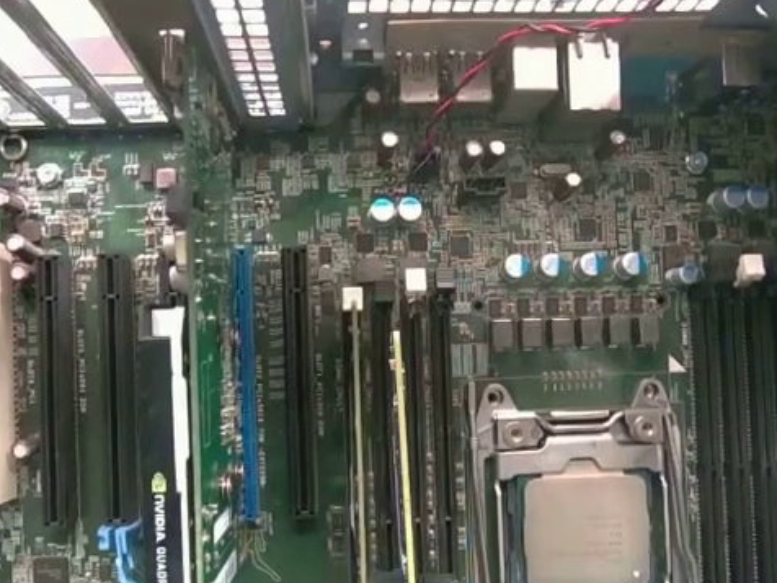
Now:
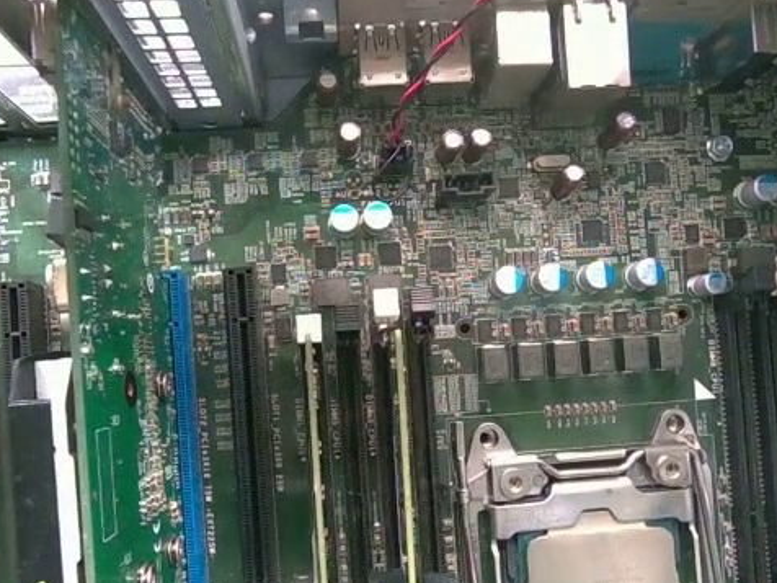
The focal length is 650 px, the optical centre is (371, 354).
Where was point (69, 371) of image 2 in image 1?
[183, 316]
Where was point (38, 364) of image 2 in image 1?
[154, 312]
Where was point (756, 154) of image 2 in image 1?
[727, 168]
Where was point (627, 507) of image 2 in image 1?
[609, 457]
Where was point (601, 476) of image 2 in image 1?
[588, 431]
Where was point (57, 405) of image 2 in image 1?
[175, 340]
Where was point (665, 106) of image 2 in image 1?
[652, 126]
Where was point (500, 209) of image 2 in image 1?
[510, 208]
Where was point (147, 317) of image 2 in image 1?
[226, 283]
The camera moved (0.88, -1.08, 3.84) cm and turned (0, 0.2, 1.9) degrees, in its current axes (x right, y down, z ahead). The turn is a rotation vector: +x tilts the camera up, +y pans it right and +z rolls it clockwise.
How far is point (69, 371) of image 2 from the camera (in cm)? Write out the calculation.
Same point in image 1: (183, 316)
Lens distortion: small
With the camera's turn undone = (183, 316) rotated by (0, -0.2, -1.9) degrees = (179, 322)
Shift in x = 179 - 69 = 110 px
Pixels from centre = 179 - 371 = -192 px
Depth = (focal length * move right - pixels from centre * move ahead) / shift = (650 * 0.88 - (-192) * 3.84) / 110 = (572 - (-737.28)) / 110 = 1309.28 / 110 = 11.9 cm
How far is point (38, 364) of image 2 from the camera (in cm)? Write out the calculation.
Same point in image 1: (154, 312)
Lens distortion: small
With the camera's turn undone = (154, 312) rotated by (0, -0.2, -1.9) degrees = (150, 319)
Shift in x = 150 - 38 = 112 px
Pixels from centre = 150 - 371 = -221 px
Depth = (focal length * move right - pixels from centre * move ahead) / shift = (650 * 0.88 - (-221) * 3.84) / 112 = (572 - (-848.64)) / 112 = 1420.64 / 112 = 12.7 cm
